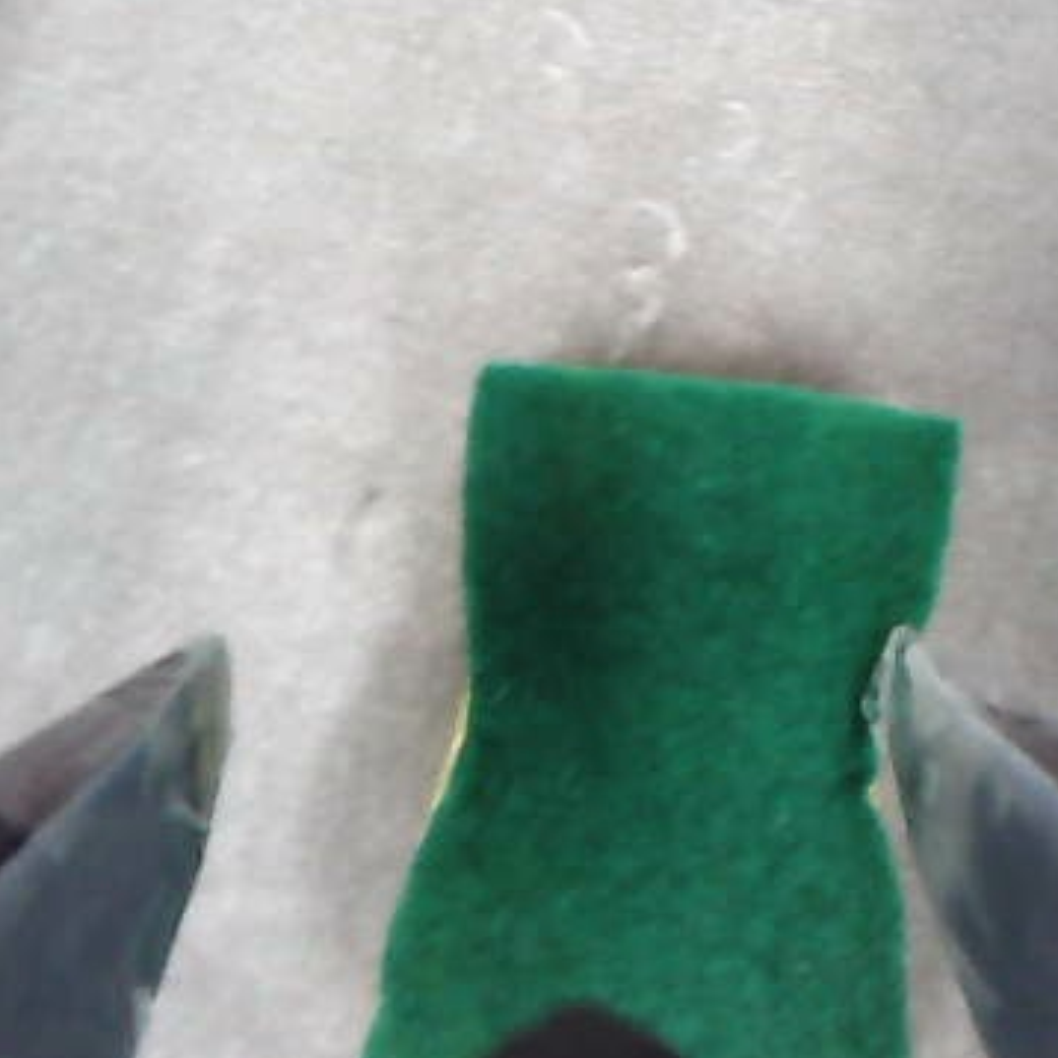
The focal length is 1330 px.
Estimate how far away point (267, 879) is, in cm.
20.0
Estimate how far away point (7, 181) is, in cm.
22.7
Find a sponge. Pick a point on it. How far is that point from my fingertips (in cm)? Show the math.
Where the fingertips would meet: at (560, 669), depth ~ 13.4 cm
Sponge: at (698, 551), depth ~ 15.5 cm
Forward = object depth - fingertip depth = 15.5 - 13.4 = 2.1 cm
Right of the fingertips ~ 1.6 cm
Down from the fingertips ~ -1.0 cm
Distance = sqrt(forward**2 + right**2 + down**2) = sqrt(2.1**2 + 1.6**2 + (-1.0)**2) = 2.8 cm
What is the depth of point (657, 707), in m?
0.15
